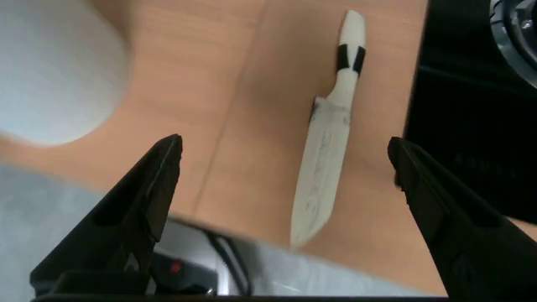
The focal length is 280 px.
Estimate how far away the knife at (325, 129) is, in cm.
32.2
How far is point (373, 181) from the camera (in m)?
0.32
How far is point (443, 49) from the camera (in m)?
0.35
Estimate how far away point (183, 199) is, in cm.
31.5
